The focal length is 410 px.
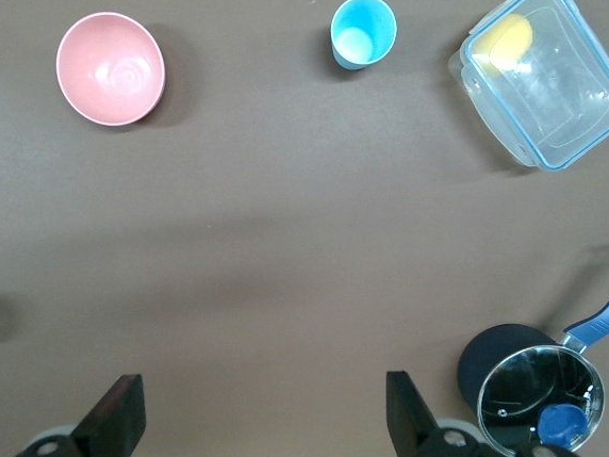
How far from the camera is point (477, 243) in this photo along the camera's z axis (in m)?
0.60

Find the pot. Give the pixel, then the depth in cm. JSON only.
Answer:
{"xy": [530, 391], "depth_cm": 60.9}

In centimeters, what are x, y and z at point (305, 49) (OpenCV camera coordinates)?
(0.0, -24.1, 55.4)

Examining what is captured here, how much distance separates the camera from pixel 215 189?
58.3 centimetres

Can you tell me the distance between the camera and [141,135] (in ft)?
1.86

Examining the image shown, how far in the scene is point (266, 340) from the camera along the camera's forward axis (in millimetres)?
623

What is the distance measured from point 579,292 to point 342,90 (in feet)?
1.52

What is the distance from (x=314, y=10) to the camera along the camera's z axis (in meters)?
0.55

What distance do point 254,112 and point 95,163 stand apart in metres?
0.24

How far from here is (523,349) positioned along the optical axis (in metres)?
0.54

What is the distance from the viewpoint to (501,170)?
0.59 metres

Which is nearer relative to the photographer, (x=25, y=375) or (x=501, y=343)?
(x=501, y=343)

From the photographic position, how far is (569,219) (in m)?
0.60

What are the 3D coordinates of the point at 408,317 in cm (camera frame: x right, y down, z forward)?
(15.5, 13.4, 62.2)

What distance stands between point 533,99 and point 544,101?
1.4cm

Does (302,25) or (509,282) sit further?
(509,282)

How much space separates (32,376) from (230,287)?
0.35m
